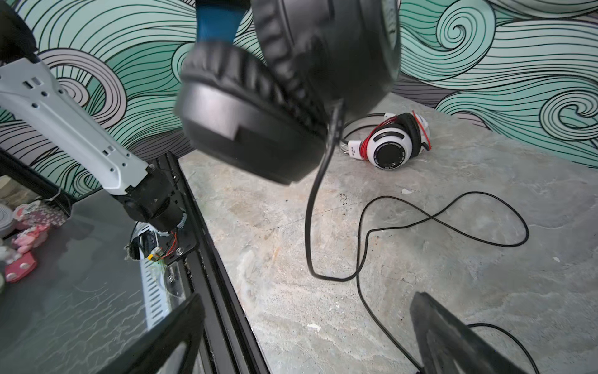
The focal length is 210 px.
Which side of the gripper, left or right, faces toward the white headphones at (395, 142) in the camera image?
Answer: Right
In a camera frame with z pointing forward, is the z-offset from the black headset at (252, 109) to the white headphones at (395, 142) positive or negative?
Answer: Positive
Lowering the maximum range of a depth filter until one of the white headphones at (395, 142) or the black headset at (252, 109) is dropped, which goes first?
Answer: The white headphones
If you sort the white headphones at (395, 142) and the black headset at (252, 109) by x ascending, which is at index 0, the white headphones at (395, 142) or the black headset at (252, 109)?
Answer: The black headset
